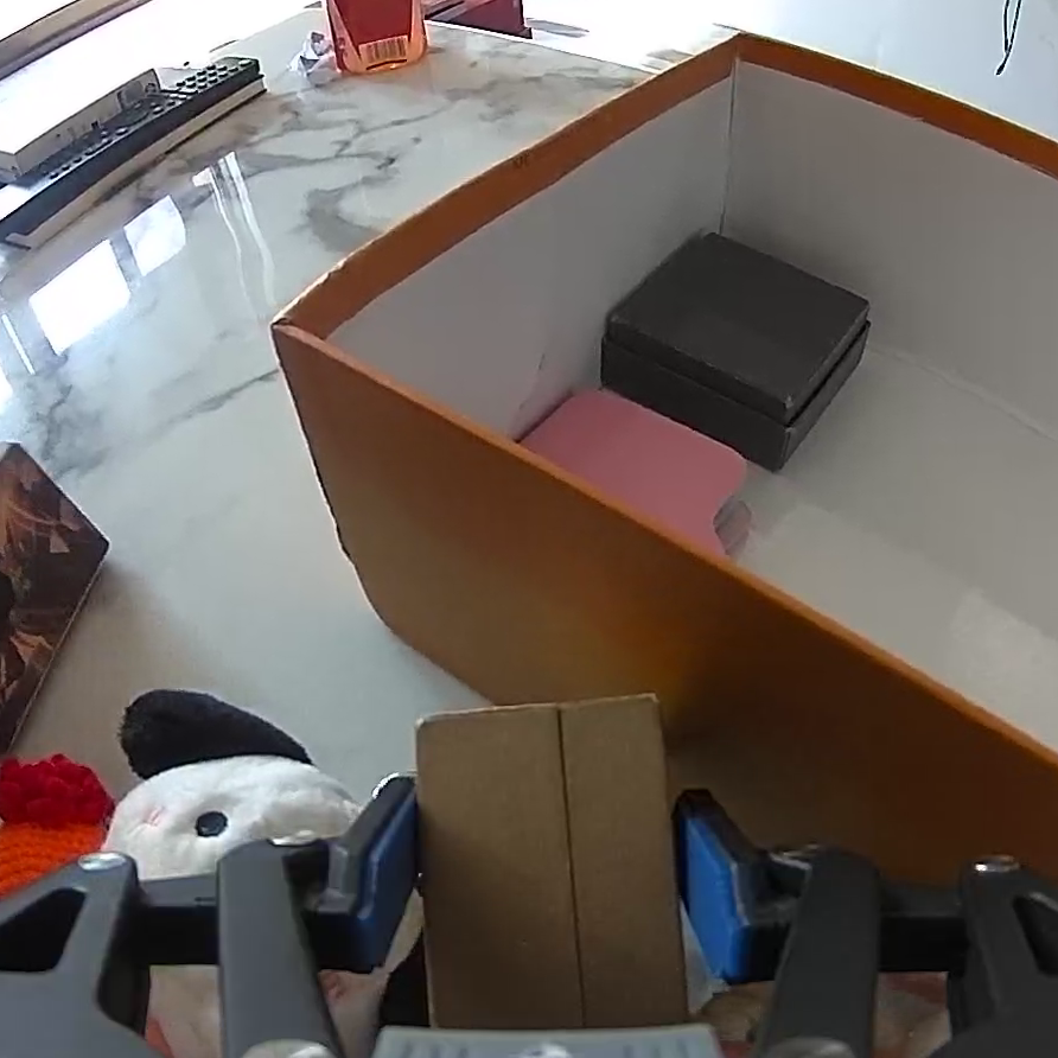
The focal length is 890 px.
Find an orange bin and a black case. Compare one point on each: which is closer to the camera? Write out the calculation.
Orange bin: at (803, 650), depth ~ 13.9 cm
Black case: at (738, 342), depth ~ 28.9 cm
Depths: 13.9 < 28.9
Closer: orange bin
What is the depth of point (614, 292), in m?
0.296
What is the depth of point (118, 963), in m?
0.069
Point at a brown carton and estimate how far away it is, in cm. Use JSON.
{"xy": [549, 852], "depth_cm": 12.9}
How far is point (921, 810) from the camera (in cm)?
14.8
